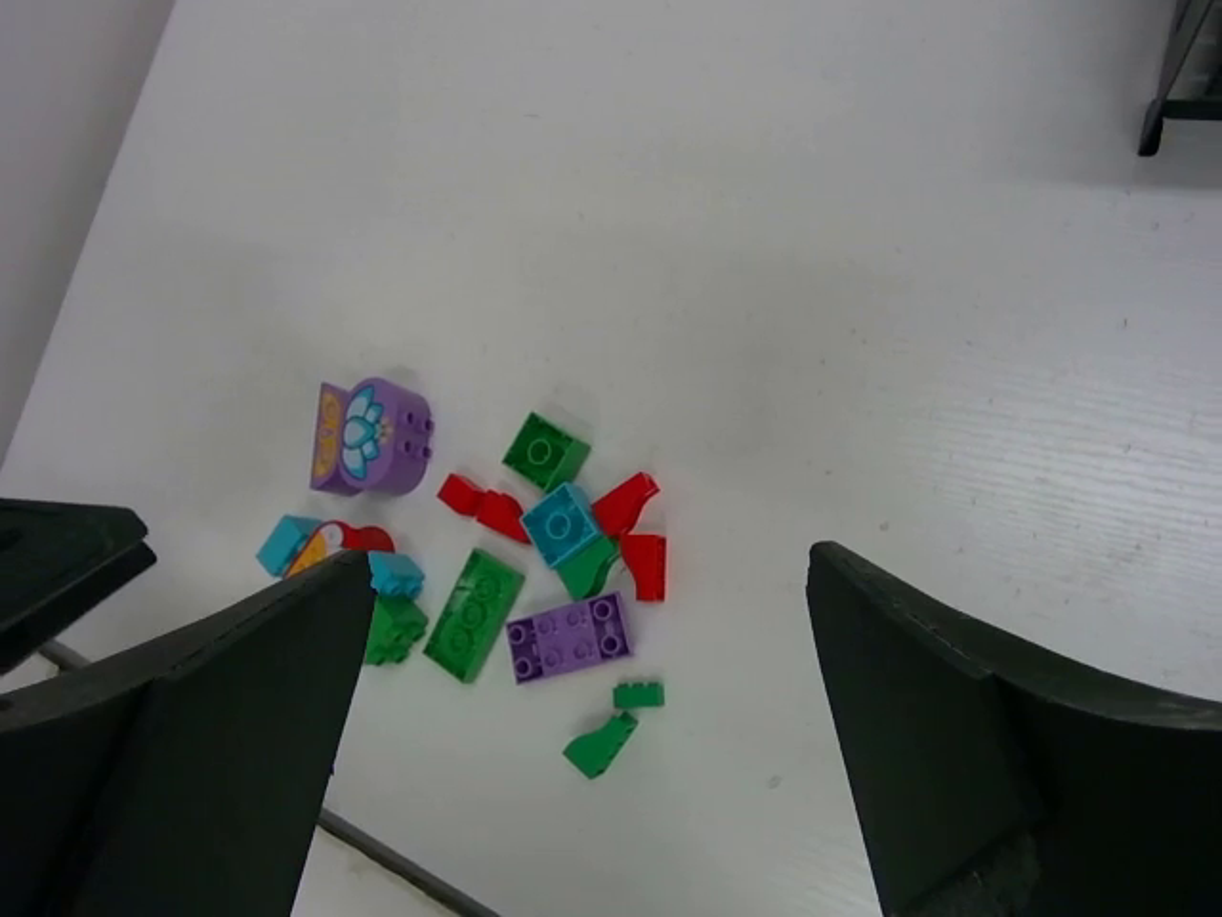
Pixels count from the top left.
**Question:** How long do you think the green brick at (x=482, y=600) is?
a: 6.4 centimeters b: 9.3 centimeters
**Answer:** a: 6.4 centimeters

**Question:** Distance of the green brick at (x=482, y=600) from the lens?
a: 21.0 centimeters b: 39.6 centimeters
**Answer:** b: 39.6 centimeters

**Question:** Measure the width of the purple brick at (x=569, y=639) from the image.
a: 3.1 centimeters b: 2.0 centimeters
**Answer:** a: 3.1 centimeters

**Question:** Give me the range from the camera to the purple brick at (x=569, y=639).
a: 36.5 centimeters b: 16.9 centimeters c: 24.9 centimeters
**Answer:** a: 36.5 centimeters

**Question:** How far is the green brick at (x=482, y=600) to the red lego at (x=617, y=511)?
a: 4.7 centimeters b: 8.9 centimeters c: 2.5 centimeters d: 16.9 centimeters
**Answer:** b: 8.9 centimeters

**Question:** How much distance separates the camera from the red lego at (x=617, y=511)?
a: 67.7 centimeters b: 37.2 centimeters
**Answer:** b: 37.2 centimeters

